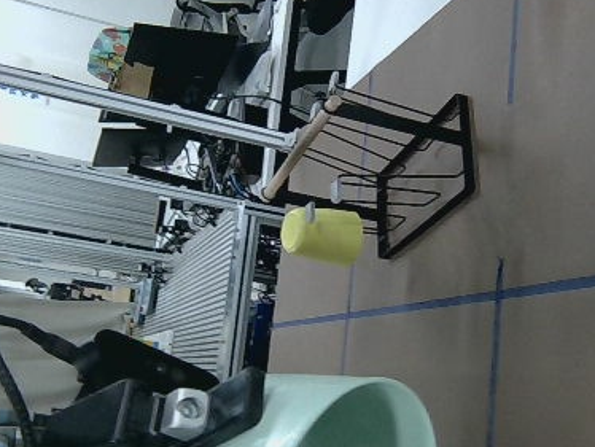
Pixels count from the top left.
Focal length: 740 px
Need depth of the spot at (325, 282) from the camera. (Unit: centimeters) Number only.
123.6

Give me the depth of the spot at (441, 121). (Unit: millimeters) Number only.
911

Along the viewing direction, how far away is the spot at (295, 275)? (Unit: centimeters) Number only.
140.0

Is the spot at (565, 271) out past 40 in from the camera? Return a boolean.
false

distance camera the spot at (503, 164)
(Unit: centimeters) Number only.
76.8

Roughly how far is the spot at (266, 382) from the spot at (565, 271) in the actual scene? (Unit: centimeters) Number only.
41.9

